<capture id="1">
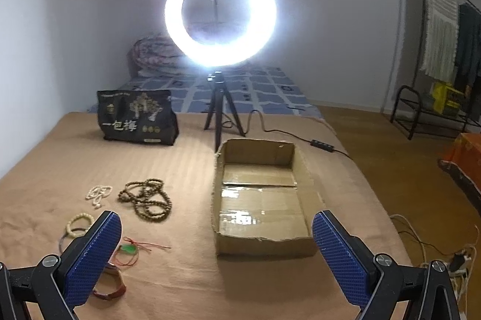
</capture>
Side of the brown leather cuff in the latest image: left.
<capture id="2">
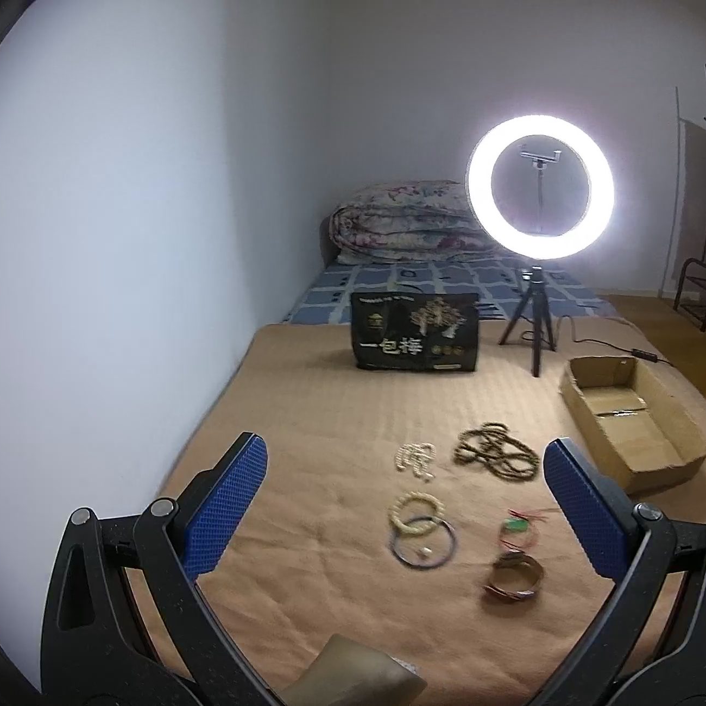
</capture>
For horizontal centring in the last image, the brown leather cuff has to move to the left.
